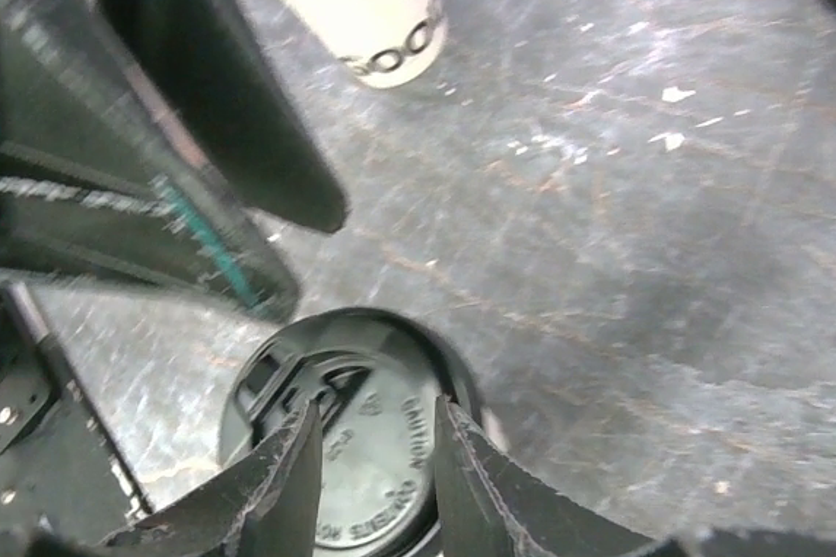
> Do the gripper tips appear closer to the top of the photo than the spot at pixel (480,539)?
Yes.
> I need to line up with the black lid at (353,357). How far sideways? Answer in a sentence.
The lateral shift required before the jaws line up with the black lid at (353,357) is 0.008 m left.
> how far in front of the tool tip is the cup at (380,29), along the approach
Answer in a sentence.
The approach depth from the fingertips to the cup at (380,29) is about 0.253 m.
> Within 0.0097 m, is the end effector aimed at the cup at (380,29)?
no
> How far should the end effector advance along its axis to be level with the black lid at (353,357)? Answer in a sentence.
To be level with the black lid at (353,357), the gripper must still advance 0.041 m.
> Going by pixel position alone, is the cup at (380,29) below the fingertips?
No.
